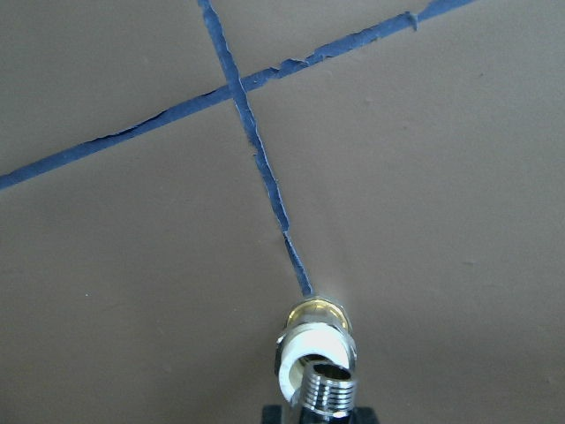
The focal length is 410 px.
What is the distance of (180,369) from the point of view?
0.969 ft

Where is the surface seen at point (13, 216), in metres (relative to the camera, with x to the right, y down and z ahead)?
(-0.203, 0.005, 0.306)

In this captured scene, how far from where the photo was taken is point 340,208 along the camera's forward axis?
28.0cm

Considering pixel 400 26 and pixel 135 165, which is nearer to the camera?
pixel 400 26

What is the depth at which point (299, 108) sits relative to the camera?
0.923ft

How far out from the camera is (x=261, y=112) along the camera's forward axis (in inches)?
11.18

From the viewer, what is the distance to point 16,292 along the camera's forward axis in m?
0.308

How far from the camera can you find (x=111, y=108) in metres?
0.296

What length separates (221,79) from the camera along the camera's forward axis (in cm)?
28.6

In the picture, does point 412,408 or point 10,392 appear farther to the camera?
point 10,392

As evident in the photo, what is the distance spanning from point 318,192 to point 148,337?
0.532 feet

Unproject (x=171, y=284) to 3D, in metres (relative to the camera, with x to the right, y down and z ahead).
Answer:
(-0.081, 0.054, 0.295)

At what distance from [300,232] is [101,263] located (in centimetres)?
14.9

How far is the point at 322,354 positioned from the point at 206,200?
0.466ft

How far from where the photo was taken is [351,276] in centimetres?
28.1

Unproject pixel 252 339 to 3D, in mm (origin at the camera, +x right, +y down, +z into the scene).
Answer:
(-22, 91, 289)

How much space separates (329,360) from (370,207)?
0.383ft

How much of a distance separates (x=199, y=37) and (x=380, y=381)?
0.270 meters

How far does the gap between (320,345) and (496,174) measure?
16.7 cm

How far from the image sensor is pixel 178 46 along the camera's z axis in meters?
0.289
